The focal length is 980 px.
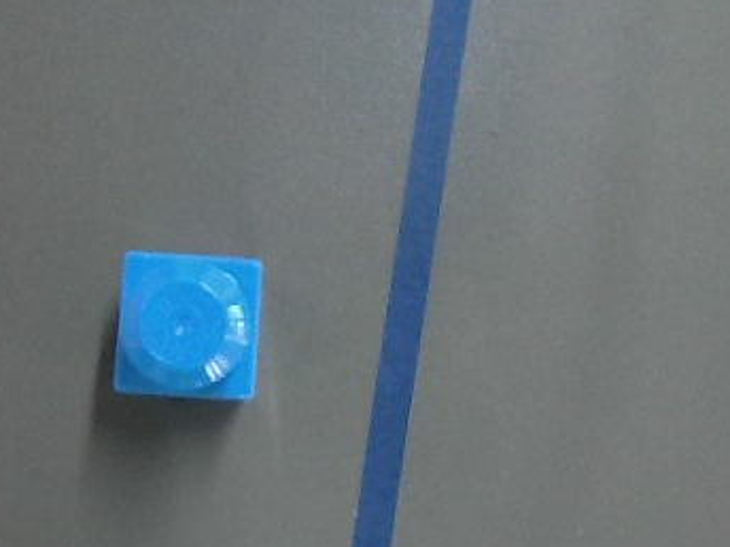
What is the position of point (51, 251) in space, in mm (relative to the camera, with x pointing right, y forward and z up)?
(-77, 235, 5)

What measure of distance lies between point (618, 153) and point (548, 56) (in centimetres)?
3.0

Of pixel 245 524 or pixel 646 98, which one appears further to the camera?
pixel 646 98

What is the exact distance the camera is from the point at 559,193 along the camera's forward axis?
0.25 metres

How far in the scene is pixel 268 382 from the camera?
0.24 metres

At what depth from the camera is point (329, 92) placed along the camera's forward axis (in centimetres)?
24.8

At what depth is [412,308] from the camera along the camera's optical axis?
0.25m

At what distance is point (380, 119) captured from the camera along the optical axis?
0.816 feet

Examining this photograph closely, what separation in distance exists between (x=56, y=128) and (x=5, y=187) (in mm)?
19

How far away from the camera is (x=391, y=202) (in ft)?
0.81

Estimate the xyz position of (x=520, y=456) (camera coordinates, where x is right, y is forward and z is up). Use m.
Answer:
(0.038, 0.247, -0.045)

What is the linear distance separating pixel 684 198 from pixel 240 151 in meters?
0.11

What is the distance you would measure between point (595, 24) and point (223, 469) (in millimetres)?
146

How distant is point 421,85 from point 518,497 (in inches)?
4.13

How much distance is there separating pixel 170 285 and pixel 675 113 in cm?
13.8

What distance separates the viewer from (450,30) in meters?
0.25

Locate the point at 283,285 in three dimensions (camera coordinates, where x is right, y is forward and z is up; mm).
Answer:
(-20, 242, -3)

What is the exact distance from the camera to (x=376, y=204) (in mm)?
247

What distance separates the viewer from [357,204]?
246 mm
